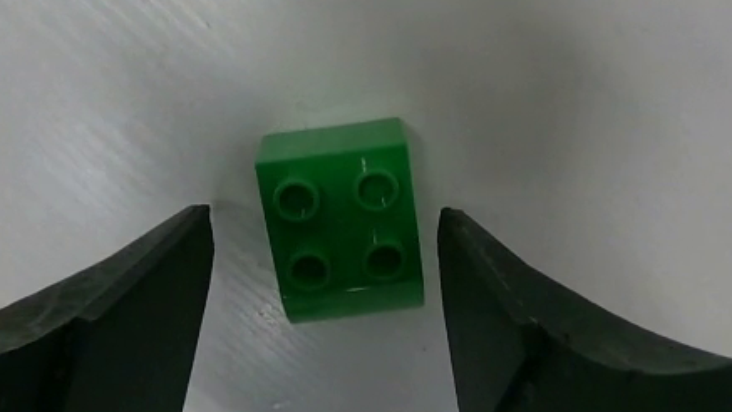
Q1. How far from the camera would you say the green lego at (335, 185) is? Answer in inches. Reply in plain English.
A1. The estimated depth of the green lego at (335, 185) from the camera is 5 inches.

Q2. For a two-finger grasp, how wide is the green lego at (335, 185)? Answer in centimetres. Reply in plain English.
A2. Width-wise, the green lego at (335, 185) comes in at 3 centimetres.

